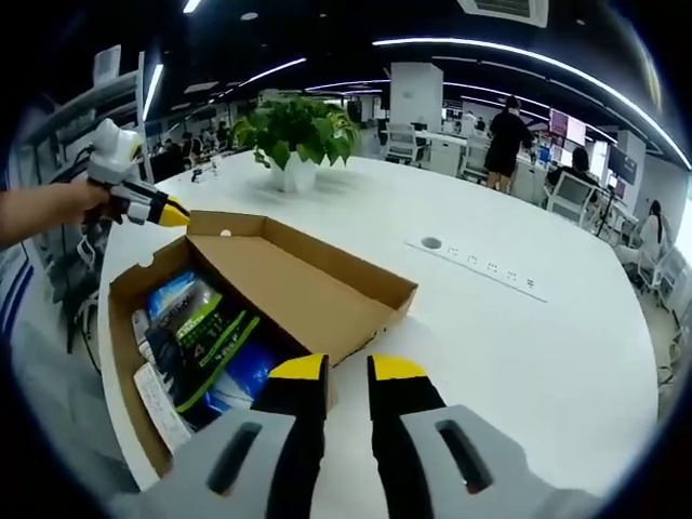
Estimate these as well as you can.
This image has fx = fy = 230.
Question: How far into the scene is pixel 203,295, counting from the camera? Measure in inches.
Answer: 9 inches.

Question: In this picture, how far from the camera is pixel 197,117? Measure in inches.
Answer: 175 inches.

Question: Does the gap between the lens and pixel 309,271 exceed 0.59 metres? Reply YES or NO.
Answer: NO.

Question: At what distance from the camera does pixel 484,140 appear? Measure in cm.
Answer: 228 centimetres.

